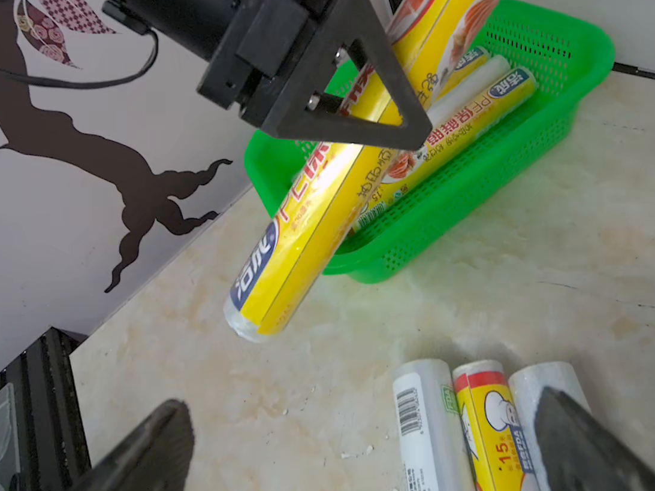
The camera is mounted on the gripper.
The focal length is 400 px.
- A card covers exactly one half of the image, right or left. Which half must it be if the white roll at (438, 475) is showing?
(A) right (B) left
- B
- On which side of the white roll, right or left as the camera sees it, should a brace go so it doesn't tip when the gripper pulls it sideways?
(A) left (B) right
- A
